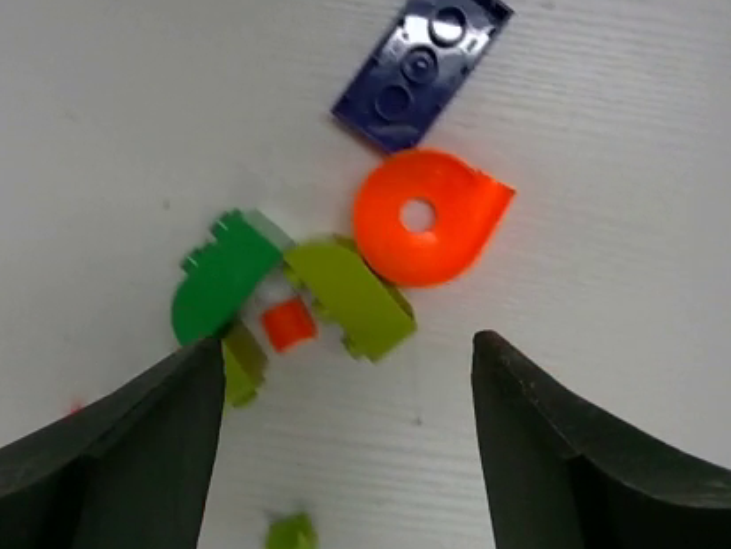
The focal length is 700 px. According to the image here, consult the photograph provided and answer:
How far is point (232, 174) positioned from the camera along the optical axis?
0.830 ft

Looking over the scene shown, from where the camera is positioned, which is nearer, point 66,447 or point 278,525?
point 66,447

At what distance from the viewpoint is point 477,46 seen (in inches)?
9.24

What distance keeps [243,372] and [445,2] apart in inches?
5.55

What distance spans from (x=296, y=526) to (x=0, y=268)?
0.15m

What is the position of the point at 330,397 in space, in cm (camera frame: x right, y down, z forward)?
(-1.3, 4.6, 26.6)

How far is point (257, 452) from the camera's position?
27.0 cm

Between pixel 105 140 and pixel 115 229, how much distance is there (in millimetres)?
32

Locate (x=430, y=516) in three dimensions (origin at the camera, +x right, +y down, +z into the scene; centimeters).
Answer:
(2.5, 9.3, 27.2)

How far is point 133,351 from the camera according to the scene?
0.27 metres

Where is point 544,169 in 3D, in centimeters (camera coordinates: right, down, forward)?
(6.4, -3.8, 25.0)

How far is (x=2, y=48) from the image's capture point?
248 mm

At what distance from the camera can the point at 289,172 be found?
252 millimetres

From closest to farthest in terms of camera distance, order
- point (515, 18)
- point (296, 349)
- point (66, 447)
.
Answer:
point (66, 447), point (515, 18), point (296, 349)

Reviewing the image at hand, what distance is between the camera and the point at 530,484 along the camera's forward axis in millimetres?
94

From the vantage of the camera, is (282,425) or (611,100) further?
(282,425)

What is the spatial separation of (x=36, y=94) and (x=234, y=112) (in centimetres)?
7.2

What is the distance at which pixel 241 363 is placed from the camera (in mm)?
234

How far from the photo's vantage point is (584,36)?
0.793ft

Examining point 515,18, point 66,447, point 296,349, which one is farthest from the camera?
point 296,349

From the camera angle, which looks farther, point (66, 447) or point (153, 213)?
point (153, 213)

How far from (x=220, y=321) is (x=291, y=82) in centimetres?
8.8

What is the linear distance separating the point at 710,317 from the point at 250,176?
0.18 metres
